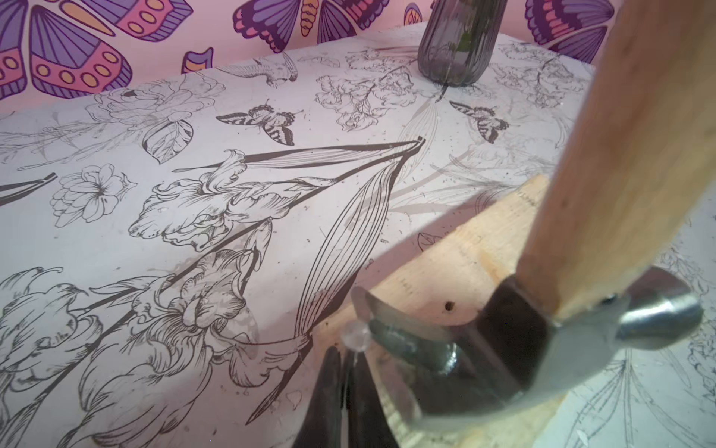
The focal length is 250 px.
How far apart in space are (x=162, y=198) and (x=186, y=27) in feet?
0.893

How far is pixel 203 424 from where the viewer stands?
12.2 cm

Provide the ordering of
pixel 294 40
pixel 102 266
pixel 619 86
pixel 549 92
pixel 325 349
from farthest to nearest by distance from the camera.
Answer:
pixel 294 40
pixel 549 92
pixel 102 266
pixel 325 349
pixel 619 86

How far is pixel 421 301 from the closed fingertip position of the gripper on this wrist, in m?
0.050

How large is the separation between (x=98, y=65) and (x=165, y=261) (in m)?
0.302

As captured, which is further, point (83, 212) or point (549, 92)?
point (549, 92)

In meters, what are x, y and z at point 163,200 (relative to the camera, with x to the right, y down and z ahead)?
(-0.148, -0.014, 0.204)

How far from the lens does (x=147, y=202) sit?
201 millimetres

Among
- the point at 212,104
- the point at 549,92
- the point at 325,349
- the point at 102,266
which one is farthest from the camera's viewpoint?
the point at 549,92

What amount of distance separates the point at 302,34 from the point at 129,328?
0.481 m

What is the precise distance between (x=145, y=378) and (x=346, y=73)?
0.388m

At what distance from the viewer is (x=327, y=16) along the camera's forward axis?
46.2 centimetres

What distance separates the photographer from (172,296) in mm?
157

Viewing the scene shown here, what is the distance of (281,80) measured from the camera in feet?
1.139

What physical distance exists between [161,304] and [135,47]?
0.339 meters

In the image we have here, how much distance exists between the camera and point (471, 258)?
14.3 cm

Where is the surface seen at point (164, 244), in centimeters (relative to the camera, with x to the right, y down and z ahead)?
(-12.9, 1.7, 17.9)

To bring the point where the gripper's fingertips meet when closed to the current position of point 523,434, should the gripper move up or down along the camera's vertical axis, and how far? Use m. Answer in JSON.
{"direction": "down", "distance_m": 0.026}

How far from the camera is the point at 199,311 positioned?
154mm

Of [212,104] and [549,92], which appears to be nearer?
[212,104]

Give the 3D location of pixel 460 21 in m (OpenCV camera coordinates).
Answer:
(0.152, -0.245, 0.332)

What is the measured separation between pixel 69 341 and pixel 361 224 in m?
0.187

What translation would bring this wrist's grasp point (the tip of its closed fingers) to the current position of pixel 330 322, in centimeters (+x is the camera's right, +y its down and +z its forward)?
(-0.7, -0.6, 2.1)

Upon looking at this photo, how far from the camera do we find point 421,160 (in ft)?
0.857

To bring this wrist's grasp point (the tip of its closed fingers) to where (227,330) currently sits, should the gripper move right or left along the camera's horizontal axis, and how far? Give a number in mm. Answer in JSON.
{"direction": "left", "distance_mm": 70}

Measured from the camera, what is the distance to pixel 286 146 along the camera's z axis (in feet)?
0.848
